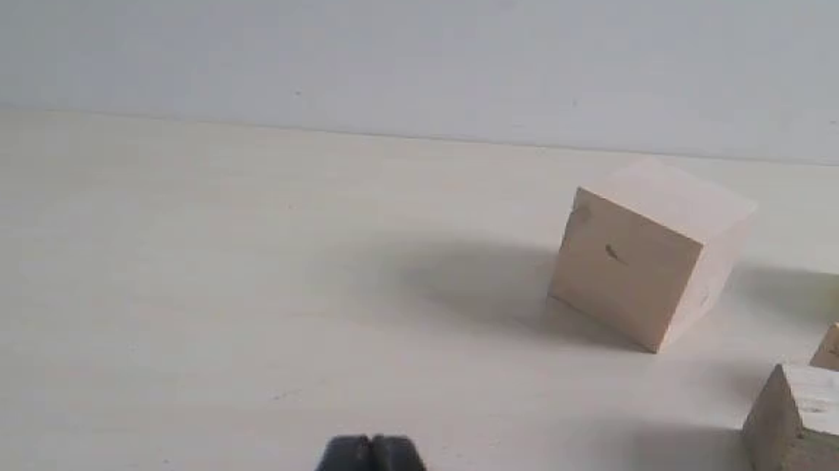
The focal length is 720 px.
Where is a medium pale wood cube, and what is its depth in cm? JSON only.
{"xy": [655, 235], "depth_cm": 40.7}
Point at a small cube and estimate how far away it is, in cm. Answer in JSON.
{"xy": [791, 426], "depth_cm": 33.3}
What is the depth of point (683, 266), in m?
0.400
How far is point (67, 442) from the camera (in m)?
0.338
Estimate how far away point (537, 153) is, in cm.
66.1
